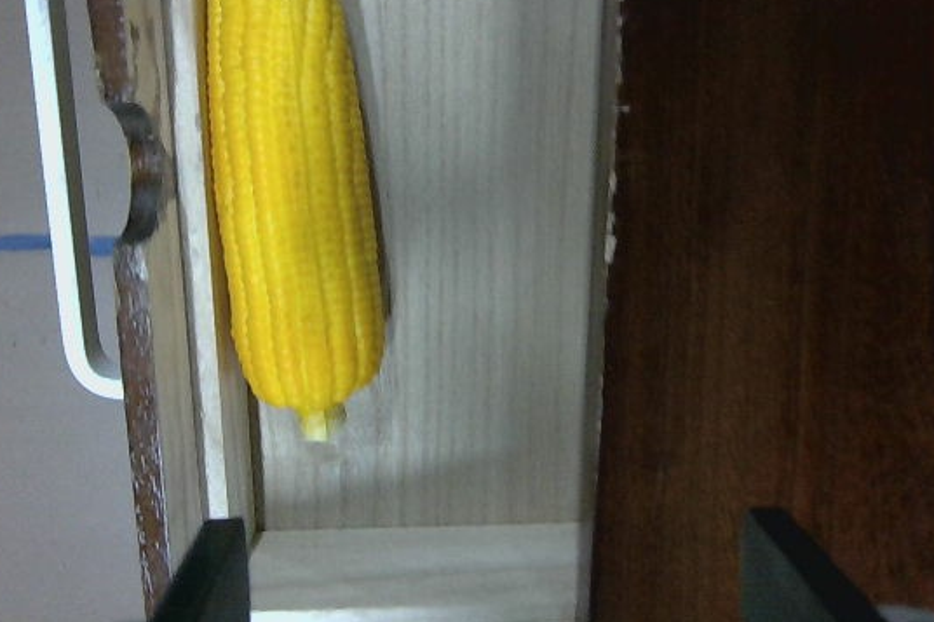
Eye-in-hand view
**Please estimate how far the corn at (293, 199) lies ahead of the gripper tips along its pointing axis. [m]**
0.072

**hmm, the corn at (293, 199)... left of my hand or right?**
left

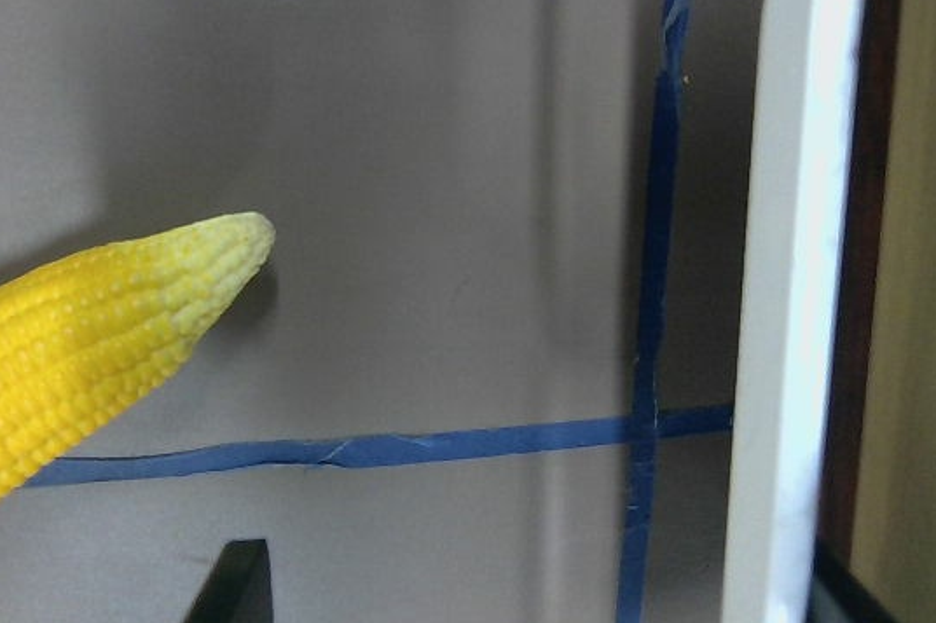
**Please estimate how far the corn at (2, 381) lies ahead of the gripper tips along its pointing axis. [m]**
0.033

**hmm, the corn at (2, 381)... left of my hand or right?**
left

